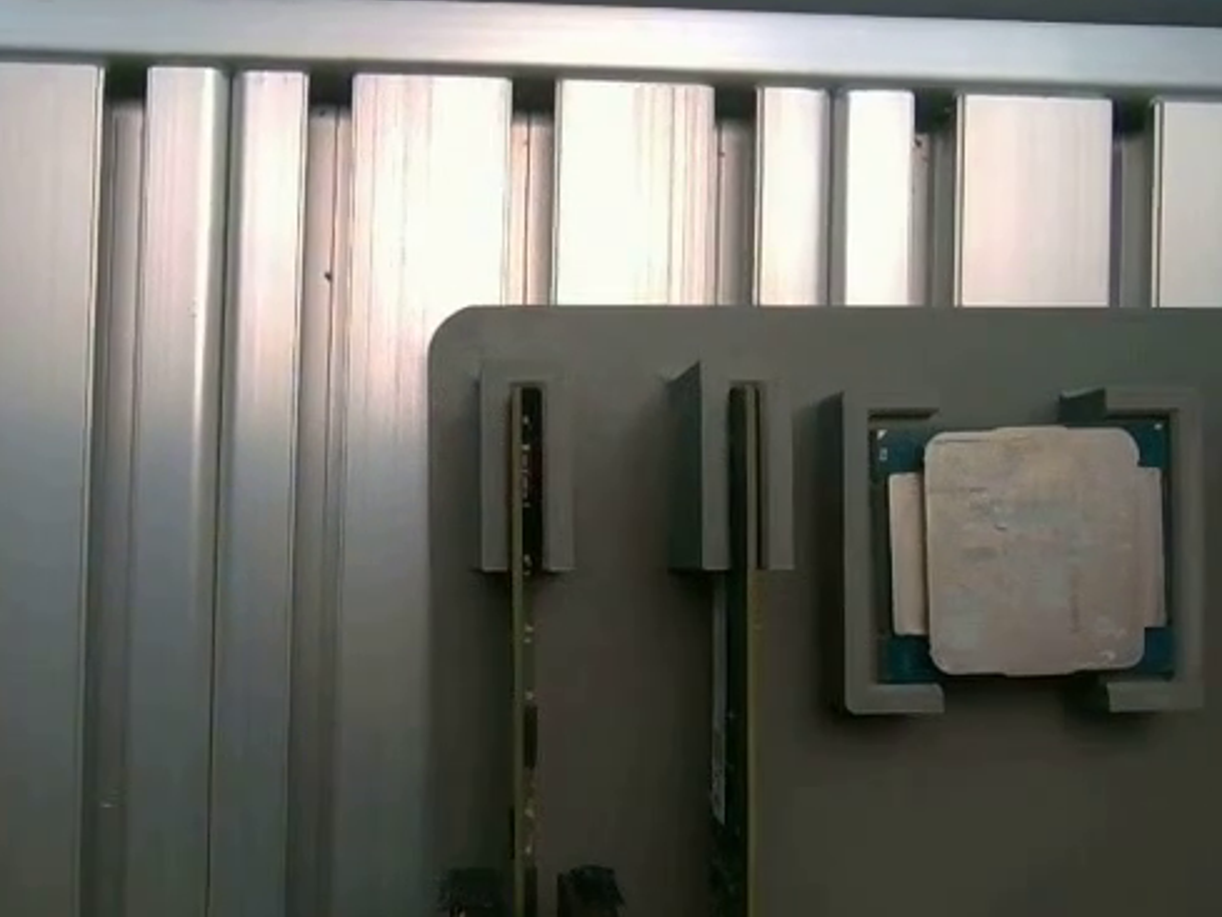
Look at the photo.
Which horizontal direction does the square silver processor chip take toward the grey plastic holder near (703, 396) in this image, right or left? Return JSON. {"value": "left"}
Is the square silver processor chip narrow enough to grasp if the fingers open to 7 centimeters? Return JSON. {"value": true}
